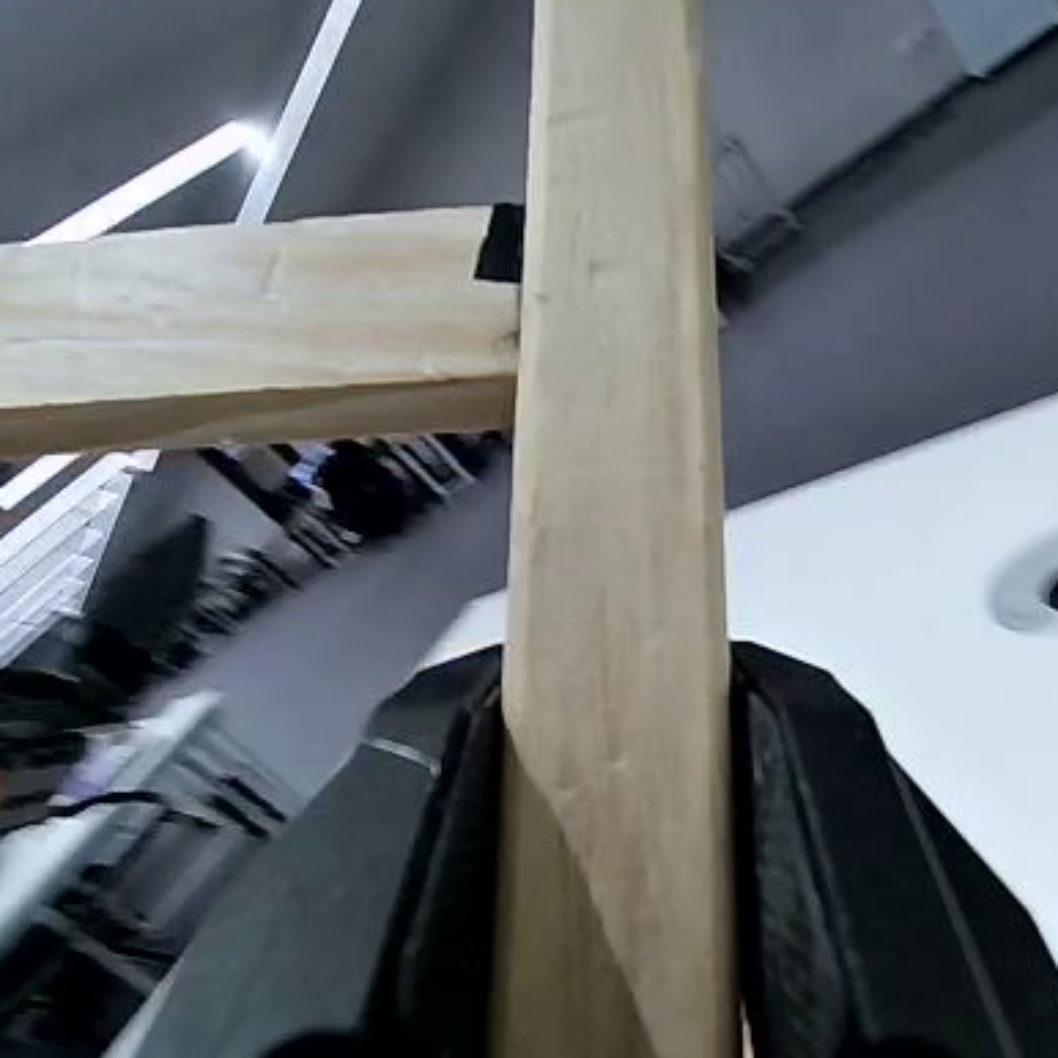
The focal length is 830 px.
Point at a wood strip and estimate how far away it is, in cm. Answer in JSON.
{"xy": [313, 327], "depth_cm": 11.1}
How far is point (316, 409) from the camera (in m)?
0.112
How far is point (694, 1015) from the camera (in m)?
0.065
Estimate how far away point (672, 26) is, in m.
0.101
